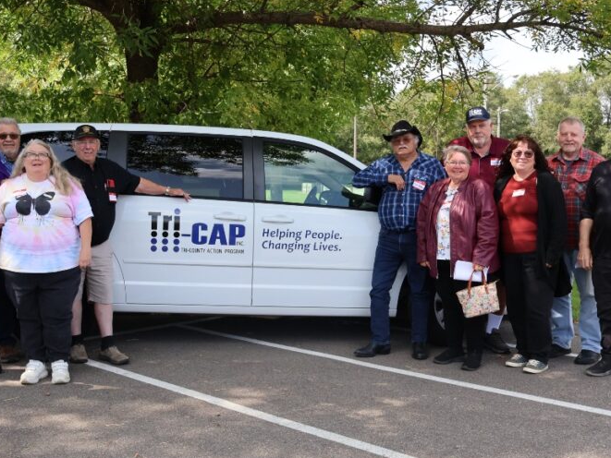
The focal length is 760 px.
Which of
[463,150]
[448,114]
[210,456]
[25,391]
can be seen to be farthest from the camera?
[448,114]

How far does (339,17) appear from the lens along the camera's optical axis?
8.84 metres

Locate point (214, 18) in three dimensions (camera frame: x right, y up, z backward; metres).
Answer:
(-1.08, 2.52, -9.02)

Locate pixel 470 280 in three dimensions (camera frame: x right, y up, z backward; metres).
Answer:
(1.22, -0.38, -5.80)

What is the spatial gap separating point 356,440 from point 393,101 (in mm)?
7343

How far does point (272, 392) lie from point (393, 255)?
1669 millimetres

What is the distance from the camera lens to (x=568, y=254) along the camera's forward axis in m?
6.44

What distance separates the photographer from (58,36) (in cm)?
722

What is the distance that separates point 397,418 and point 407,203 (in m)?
1.95

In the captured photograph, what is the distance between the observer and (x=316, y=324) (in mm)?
7540

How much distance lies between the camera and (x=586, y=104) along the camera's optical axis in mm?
76592

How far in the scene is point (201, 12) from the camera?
28.4 ft

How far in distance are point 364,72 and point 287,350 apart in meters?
5.11

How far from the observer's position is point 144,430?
431 centimetres

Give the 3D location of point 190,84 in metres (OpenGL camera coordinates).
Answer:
(-1.47, 1.85, -9.65)

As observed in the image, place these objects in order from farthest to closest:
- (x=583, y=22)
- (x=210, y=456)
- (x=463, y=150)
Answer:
(x=583, y=22) > (x=463, y=150) > (x=210, y=456)

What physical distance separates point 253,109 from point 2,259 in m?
5.76

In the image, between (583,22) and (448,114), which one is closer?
(583,22)

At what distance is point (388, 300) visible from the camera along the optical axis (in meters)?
6.30

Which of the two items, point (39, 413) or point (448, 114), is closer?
point (39, 413)

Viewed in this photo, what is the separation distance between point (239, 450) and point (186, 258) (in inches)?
94.1

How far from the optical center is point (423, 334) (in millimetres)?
6266
